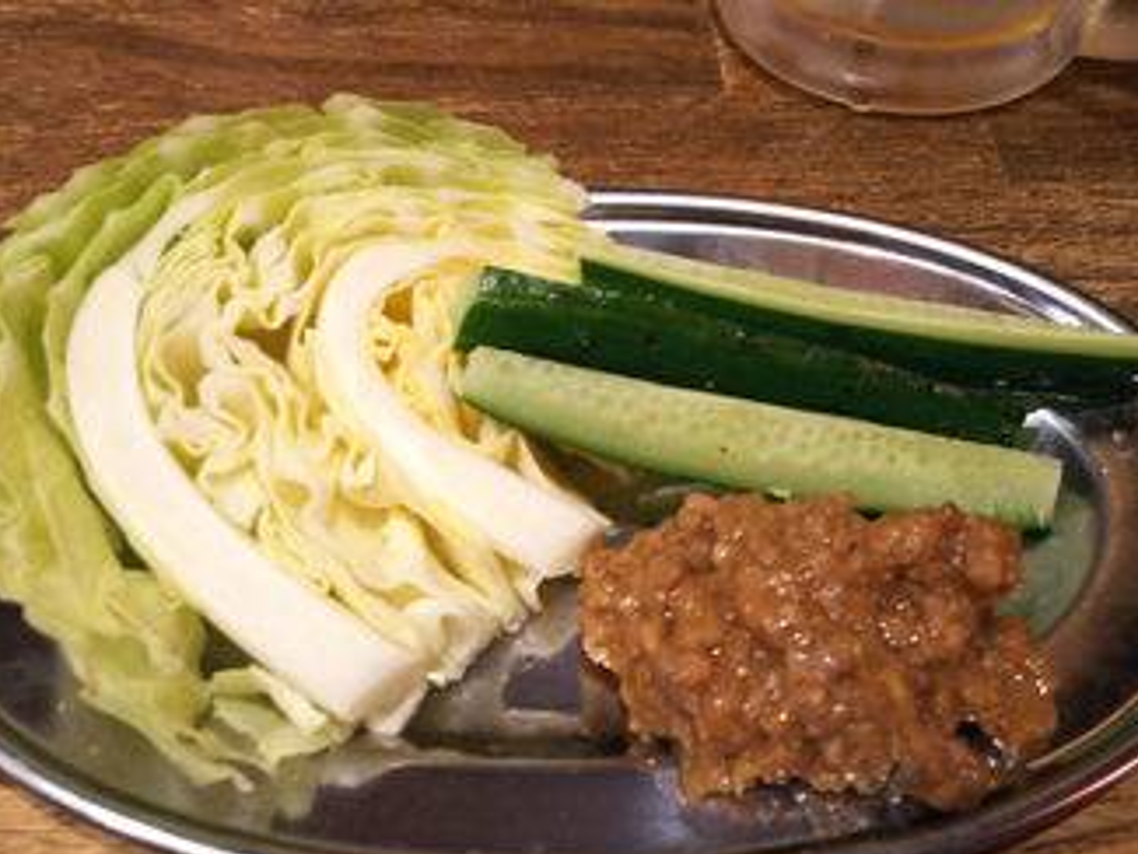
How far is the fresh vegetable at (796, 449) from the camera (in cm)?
19.1
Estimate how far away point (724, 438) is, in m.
0.18
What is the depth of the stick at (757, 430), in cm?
19.1
